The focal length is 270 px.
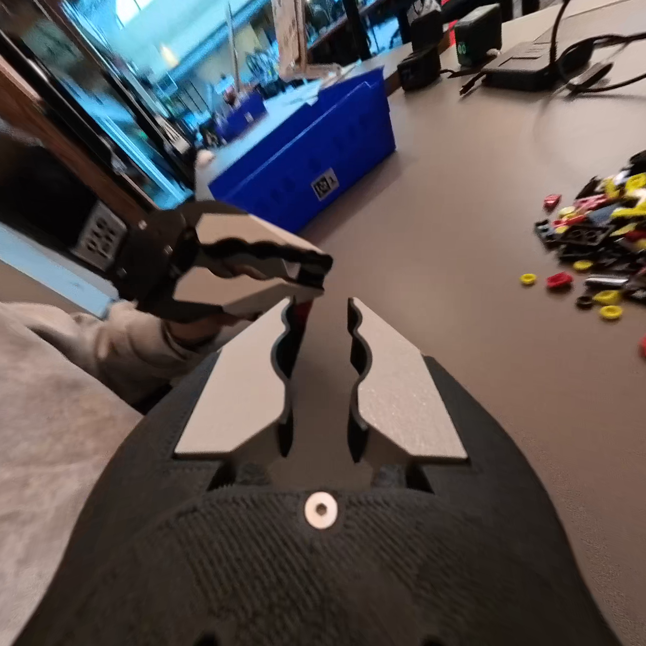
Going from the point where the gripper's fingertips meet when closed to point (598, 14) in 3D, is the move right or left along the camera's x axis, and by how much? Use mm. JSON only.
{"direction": "right", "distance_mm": 369}

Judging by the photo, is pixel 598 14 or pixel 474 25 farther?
pixel 474 25

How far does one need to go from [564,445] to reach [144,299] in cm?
26.0

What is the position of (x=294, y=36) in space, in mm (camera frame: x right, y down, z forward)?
(-93, -934, 884)

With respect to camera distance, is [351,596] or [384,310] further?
[384,310]

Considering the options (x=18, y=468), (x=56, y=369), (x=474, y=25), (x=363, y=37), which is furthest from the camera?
(x=363, y=37)

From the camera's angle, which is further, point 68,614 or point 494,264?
point 494,264

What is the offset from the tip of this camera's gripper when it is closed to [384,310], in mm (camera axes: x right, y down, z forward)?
(54, 4, 88)

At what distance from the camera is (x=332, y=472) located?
0.585 feet

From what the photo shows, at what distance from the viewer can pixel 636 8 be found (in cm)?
32.6

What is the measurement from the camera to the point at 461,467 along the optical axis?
61 millimetres

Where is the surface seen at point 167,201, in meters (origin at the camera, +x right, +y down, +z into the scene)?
(-2.741, -2.137, 4.774)

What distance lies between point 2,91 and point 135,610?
2.01m

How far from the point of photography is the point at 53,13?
149.16 inches

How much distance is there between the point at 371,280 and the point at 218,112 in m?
1.95

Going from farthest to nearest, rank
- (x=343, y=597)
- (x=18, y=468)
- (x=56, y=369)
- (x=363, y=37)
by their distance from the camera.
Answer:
(x=363, y=37) → (x=56, y=369) → (x=18, y=468) → (x=343, y=597)

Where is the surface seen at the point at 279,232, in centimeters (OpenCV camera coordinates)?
(-2.8, -5.8, 17.3)

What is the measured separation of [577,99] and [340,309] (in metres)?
0.33

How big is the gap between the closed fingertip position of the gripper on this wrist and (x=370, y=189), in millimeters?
309

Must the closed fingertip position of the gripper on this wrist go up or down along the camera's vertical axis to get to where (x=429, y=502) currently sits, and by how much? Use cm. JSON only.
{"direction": "down", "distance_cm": 4.8}

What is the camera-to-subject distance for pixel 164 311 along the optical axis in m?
0.18

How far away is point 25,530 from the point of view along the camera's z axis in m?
0.15

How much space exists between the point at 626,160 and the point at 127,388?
0.51 meters

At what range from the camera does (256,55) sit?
456.8cm

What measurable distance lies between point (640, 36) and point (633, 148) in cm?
21.5

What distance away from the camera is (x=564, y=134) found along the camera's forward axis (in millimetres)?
259

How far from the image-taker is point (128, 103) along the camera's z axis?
110.1 centimetres
